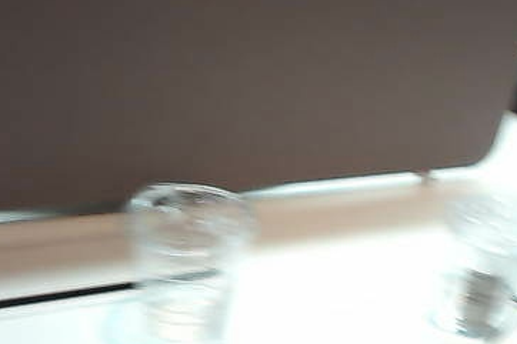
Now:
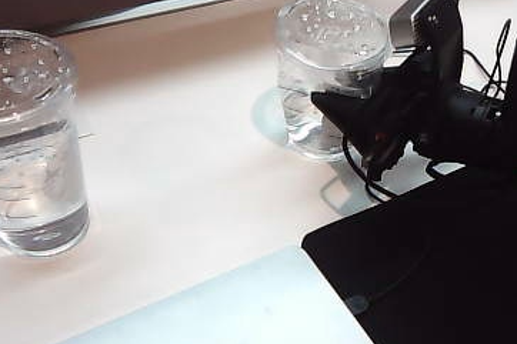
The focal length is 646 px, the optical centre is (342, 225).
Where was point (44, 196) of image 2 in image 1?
[201, 325]
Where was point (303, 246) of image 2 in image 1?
out of view
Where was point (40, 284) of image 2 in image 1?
out of view
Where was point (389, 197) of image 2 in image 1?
out of view
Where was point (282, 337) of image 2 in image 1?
out of view
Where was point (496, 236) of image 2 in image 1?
out of view
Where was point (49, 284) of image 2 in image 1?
out of view
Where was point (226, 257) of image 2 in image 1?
out of view
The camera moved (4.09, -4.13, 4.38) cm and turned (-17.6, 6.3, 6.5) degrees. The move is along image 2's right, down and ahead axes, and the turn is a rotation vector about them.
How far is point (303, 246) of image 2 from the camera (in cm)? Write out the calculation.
Same point in image 1: out of view, so can't triangulate
Depth by eye ≈ 52.5 cm
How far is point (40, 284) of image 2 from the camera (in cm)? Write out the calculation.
Same point in image 1: out of view, so can't triangulate
Depth by eye ≈ 47.8 cm
